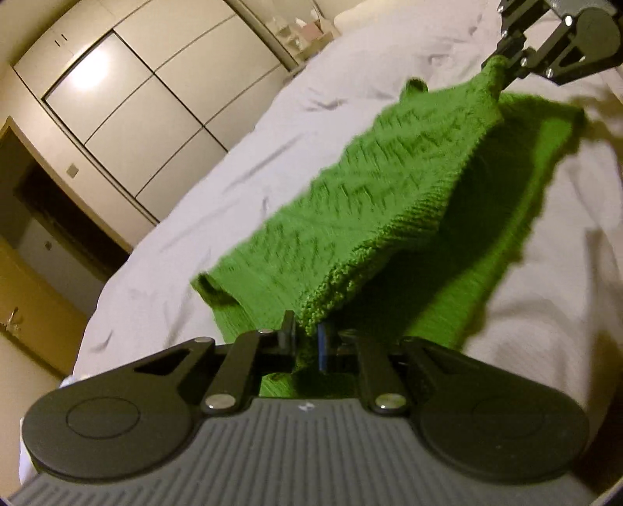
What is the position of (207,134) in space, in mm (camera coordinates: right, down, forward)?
(-795, -904, 2017)

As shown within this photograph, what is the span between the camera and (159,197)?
1978mm

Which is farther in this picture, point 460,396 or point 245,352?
point 245,352

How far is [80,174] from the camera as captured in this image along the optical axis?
5.274ft

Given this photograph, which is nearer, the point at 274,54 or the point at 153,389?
the point at 153,389

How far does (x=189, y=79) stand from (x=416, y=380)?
2.383 metres

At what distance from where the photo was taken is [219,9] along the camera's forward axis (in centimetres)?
164.5

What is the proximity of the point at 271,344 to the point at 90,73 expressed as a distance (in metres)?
2.476

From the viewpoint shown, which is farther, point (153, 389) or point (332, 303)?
point (332, 303)

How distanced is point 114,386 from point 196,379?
0.025 meters

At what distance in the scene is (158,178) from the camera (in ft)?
6.368

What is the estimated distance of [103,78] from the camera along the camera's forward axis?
1.453 m

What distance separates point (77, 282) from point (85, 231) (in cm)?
56.4

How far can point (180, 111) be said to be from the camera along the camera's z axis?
1850 mm

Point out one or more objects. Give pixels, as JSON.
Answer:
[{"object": "green knitted sweater", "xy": [389, 187]}, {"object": "white bedsheet", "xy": [273, 129]}, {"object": "dark doorway", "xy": [58, 218]}]

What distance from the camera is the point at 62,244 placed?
2.219 metres

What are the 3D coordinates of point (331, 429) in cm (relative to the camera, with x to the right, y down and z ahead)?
(0.4, 3.8, 5.4)

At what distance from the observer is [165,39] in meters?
1.565
